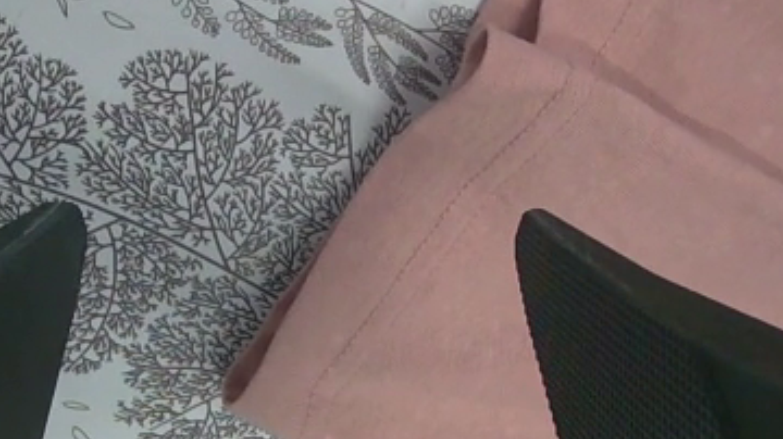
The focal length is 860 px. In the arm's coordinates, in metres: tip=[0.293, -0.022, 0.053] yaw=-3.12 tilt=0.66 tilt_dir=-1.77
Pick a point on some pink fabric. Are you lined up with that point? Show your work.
Pink fabric: at (740, 57)
Spot straight below the gripper: (265, 165)
Gap right in the picture ≈ 0.108 m
Gap up in the picture ≈ 0.022 m
Picture right, in the arm's axes = (cos(yaw), sin(yaw)) = (cos(-3.12), sin(-3.12)) = (-1.000, -0.022)
Picture up, in the arm's axes = (-sin(yaw), cos(yaw)) = (0.022, -1.000)
Move = gap right × picture right + gap up × picture up = 0.108 × (-1.000, -0.022) + 0.022 × (0.022, -1.000) = (-0.108, -0.024) m
Target = tip + move = (0.293, -0.022) + (-0.108, -0.024) = (0.185, -0.046) m
Distance to move = √((-0.108)² + (-0.024)²) = 0.111 m
Lined up (within 0.02 m)? 0.111 ≥ 0.02, so no
